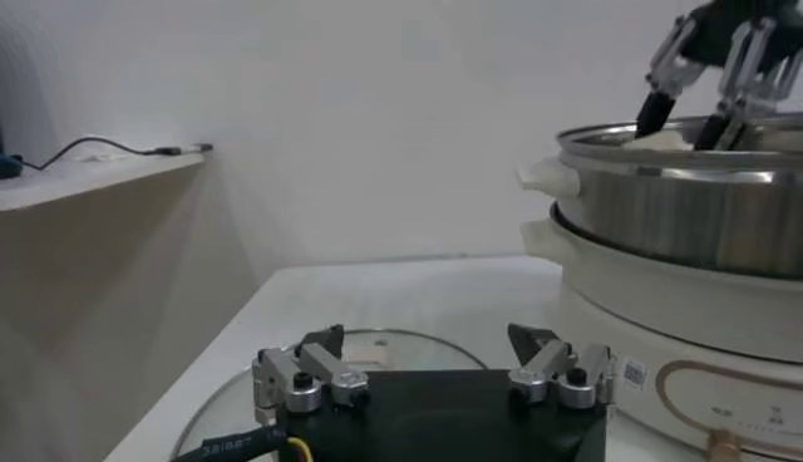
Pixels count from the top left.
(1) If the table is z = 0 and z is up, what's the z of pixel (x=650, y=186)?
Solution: 196 millimeters
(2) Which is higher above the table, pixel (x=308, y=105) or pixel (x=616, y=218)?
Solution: Pixel (x=308, y=105)
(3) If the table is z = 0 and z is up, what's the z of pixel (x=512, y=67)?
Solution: 297 millimeters
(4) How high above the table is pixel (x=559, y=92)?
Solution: 256 millimeters
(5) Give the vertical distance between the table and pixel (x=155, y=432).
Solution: 0 millimeters
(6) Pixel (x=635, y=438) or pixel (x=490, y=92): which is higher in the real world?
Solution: Pixel (x=490, y=92)
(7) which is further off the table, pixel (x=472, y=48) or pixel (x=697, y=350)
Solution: Pixel (x=472, y=48)
